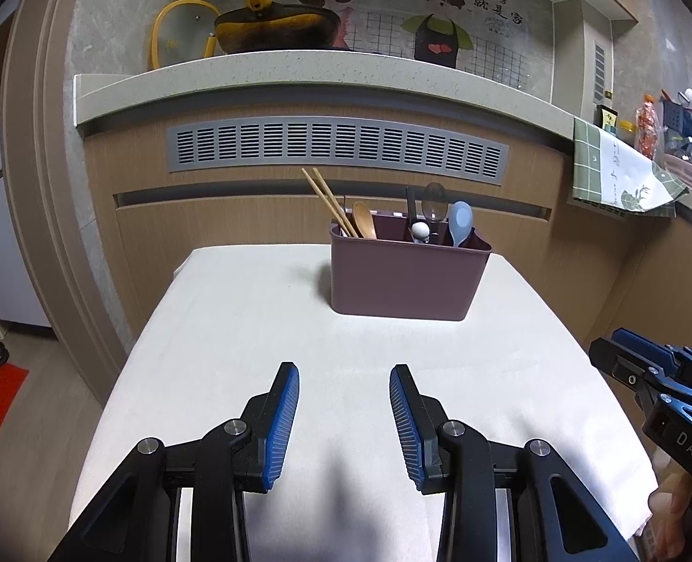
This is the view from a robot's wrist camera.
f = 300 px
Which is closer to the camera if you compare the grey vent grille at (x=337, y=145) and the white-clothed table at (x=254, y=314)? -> white-clothed table
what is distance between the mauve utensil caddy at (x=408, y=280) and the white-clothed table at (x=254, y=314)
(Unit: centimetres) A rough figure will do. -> 19
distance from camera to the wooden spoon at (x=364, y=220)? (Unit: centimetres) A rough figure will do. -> 35
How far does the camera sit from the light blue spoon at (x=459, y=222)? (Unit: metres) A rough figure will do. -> 0.35
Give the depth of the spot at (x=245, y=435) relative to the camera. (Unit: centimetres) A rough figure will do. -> 7
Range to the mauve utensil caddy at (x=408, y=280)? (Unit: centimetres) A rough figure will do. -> 33
